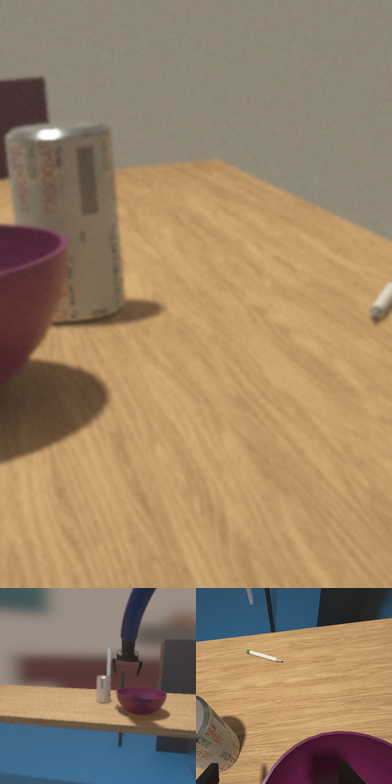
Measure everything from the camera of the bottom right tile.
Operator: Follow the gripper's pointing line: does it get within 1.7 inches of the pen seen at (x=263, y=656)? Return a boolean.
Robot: false
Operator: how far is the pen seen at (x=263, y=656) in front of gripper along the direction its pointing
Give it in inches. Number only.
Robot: 10.0
